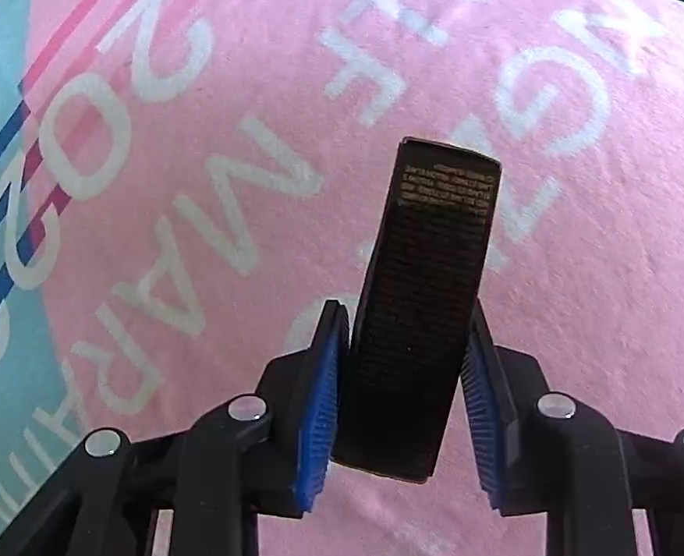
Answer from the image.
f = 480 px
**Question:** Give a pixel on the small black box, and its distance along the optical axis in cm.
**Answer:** <423, 296>, 11 centimetres

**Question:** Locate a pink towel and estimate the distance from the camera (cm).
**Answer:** <634, 265>, 18 centimetres

